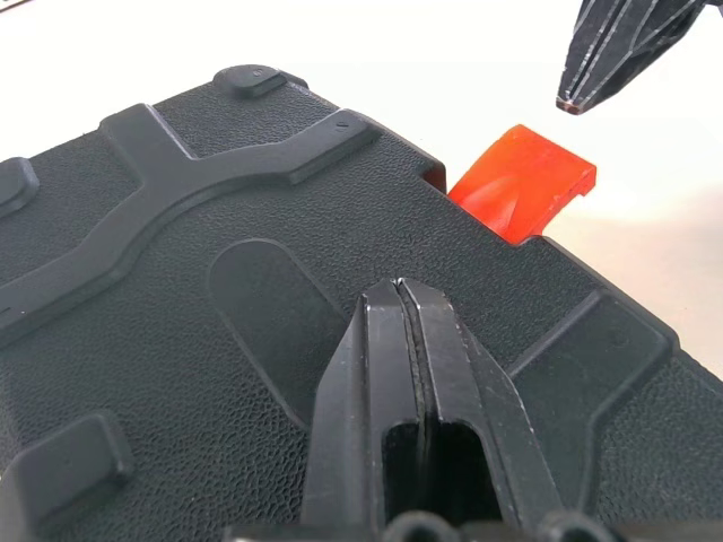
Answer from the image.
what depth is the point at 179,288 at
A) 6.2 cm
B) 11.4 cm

B

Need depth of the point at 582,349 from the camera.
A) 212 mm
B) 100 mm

B

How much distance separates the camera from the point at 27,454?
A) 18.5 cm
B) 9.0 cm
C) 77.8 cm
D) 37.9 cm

B

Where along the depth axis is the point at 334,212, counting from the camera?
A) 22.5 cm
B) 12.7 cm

B

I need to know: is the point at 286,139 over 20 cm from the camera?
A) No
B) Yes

A

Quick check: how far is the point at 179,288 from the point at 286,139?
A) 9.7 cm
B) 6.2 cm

B

